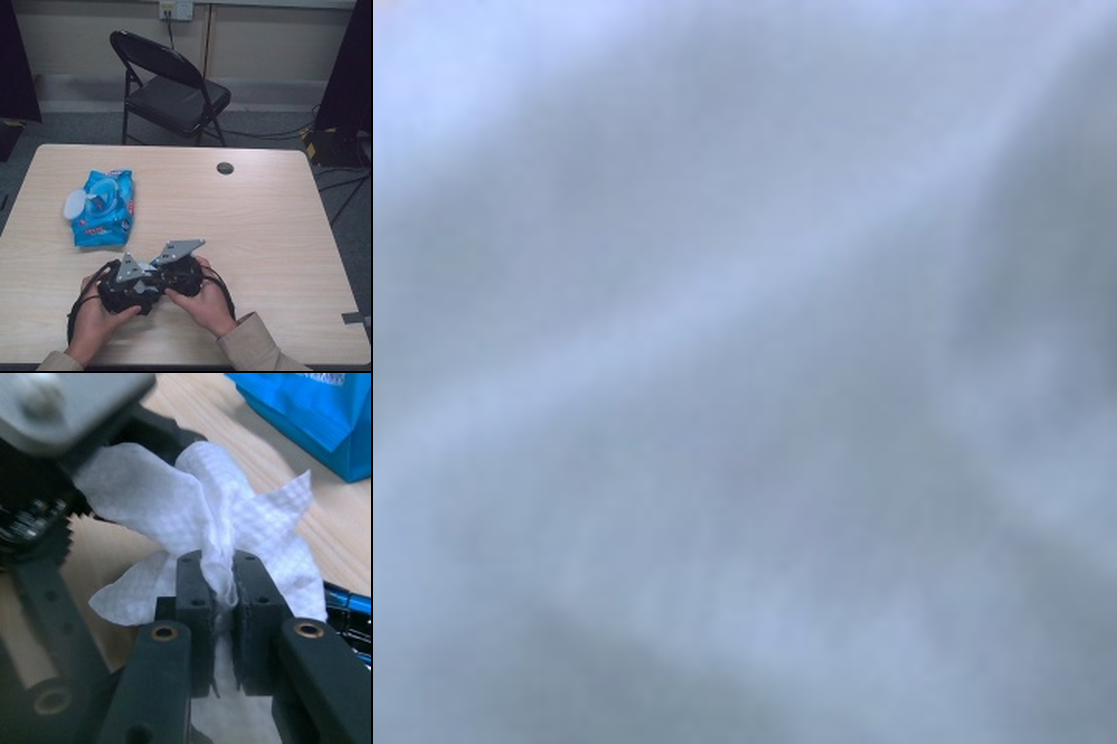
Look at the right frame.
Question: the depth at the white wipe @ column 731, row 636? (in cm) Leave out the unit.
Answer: 4.9

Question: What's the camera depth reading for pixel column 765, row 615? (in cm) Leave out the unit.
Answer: 4.9

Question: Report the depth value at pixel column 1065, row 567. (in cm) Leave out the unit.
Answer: 4.8

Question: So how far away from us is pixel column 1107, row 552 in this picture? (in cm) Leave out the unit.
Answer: 4.8

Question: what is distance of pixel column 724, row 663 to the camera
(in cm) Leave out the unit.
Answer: 4.9

